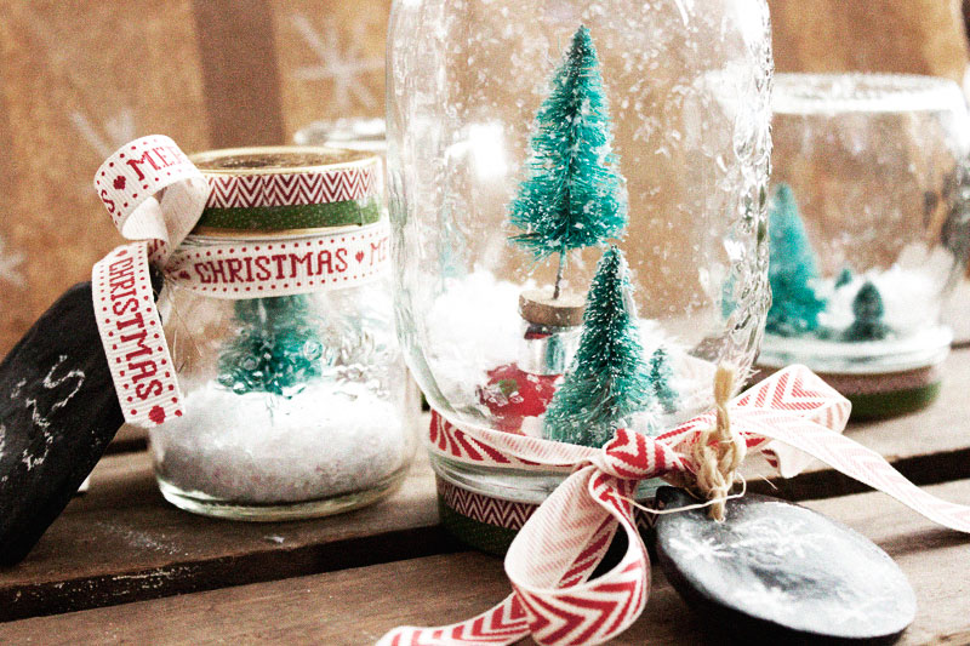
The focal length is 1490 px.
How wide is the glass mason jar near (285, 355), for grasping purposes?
6.5 centimeters
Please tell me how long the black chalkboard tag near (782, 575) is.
6.4 centimeters
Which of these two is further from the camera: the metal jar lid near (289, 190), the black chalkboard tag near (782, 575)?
The metal jar lid
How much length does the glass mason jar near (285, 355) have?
10.6 centimeters
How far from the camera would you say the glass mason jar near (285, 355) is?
41.6 centimeters
